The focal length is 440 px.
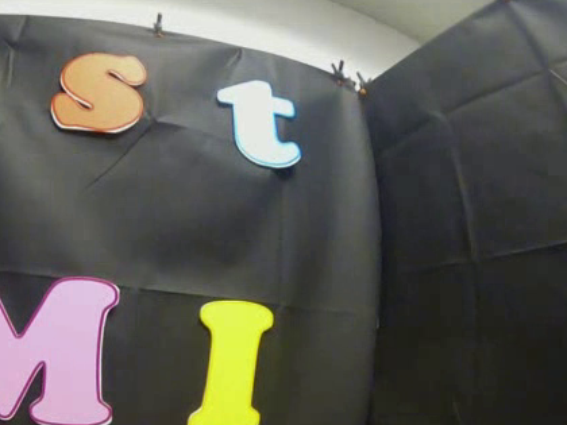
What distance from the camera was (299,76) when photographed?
1.297m

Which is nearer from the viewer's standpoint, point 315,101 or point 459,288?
point 459,288

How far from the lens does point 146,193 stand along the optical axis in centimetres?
81.8

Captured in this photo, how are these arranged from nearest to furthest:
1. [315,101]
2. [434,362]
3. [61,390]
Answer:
1. [61,390]
2. [434,362]
3. [315,101]

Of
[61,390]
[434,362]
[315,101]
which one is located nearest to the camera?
[61,390]

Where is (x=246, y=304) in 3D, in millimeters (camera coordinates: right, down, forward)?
(-71, 204, 833)

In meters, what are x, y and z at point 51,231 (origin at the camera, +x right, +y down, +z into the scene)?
(-0.399, 0.027, 0.674)

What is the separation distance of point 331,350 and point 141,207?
530 mm

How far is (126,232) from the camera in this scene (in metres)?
0.756

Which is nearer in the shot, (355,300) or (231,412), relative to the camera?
(231,412)

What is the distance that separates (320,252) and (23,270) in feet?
2.107

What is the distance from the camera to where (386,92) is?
1294 mm

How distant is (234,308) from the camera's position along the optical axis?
814 millimetres

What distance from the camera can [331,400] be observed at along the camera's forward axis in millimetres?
863

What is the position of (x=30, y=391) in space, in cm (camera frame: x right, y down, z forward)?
(-39.6, 32.5, 54.5)

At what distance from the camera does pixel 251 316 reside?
828 millimetres

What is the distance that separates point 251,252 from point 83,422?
1.660 ft

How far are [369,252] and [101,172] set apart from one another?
25.94 inches

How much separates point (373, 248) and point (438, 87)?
21.62 inches

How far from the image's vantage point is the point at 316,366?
0.873m

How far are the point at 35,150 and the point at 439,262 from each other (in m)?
0.894

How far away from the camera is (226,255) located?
856mm

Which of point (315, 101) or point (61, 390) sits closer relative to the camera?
point (61, 390)
